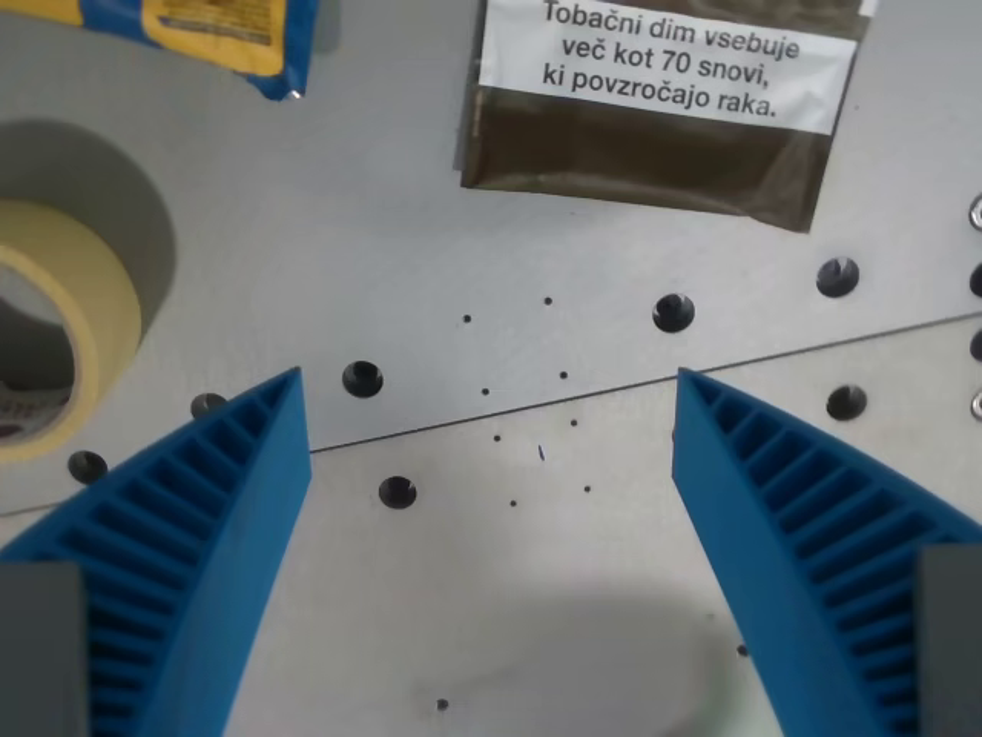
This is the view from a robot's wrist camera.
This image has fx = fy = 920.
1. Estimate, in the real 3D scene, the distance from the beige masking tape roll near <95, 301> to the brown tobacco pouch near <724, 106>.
25.4 cm
